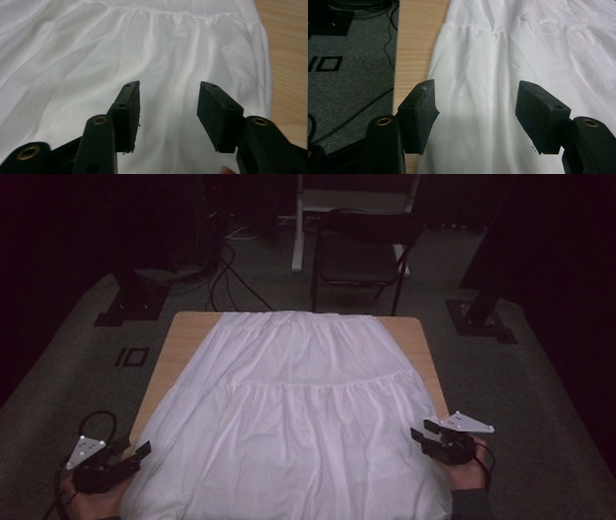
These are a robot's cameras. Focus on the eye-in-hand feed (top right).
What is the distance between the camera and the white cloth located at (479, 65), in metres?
It's about 0.215 metres away.
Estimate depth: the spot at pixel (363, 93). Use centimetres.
About 78.0 centimetres from the camera.
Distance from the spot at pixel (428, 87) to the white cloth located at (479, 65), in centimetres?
approx 13.2 centimetres
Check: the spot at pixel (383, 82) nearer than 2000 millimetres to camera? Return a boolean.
True
